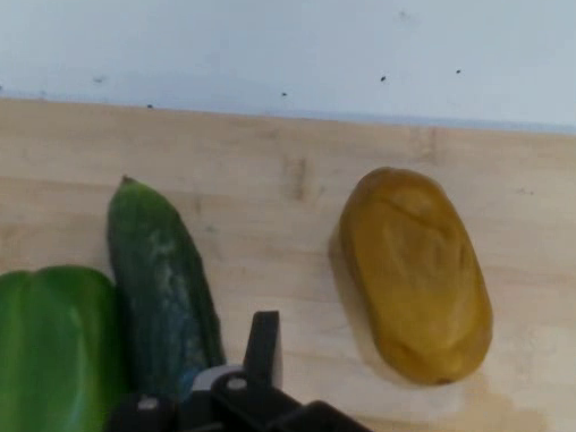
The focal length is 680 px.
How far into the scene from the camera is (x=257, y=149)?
1.135 feet

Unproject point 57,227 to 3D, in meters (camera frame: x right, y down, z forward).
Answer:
(-0.115, 0.006, 0.345)

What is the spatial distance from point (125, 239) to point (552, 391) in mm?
196

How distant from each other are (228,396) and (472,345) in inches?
6.23

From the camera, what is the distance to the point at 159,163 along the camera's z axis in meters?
0.350

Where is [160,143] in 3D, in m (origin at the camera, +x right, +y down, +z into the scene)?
(-0.065, -0.037, 0.353)

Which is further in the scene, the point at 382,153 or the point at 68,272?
the point at 382,153

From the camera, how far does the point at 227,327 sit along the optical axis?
32.1cm

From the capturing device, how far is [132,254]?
293 mm

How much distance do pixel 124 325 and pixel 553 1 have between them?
27.7 centimetres

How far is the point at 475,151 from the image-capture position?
0.334 m

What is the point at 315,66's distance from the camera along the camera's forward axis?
377 mm

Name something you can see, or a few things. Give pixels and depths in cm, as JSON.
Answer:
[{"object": "cucumber", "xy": [162, 286], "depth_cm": 28.5}, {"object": "potato", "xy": [415, 273], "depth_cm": 26.0}, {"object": "green bell pepper", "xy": [35, 365], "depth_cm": 25.8}]

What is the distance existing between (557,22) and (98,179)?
25.5 cm

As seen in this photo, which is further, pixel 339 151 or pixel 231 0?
pixel 231 0

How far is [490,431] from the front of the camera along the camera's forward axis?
0.296 metres

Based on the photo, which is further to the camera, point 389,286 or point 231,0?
point 231,0

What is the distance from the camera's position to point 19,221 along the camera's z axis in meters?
0.349
